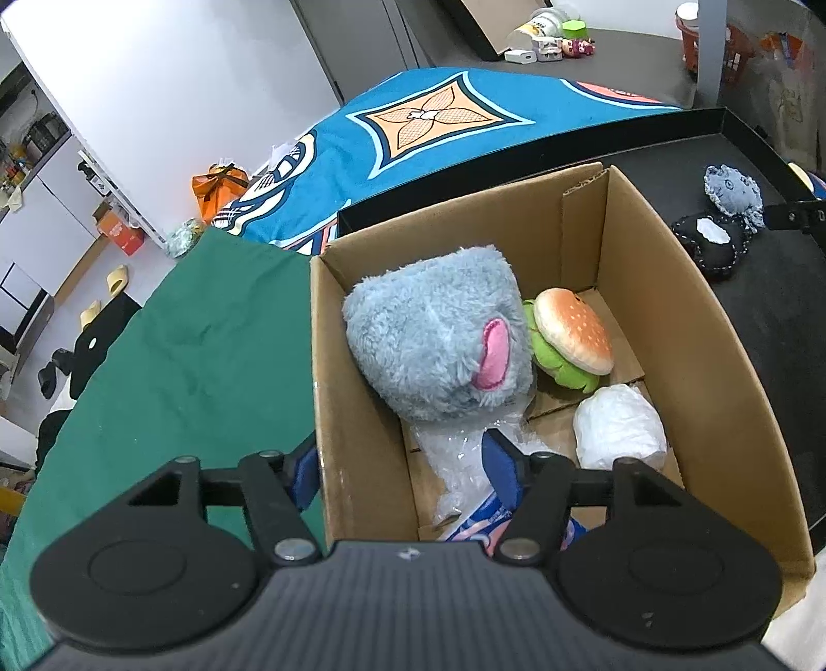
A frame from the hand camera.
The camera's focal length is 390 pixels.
Would cropping away the right half of this picture keep the part of the green cloth @ (207,373) in view?
yes

Does dragging the green cloth @ (207,373) leftward take it away from the middle of the image?
yes

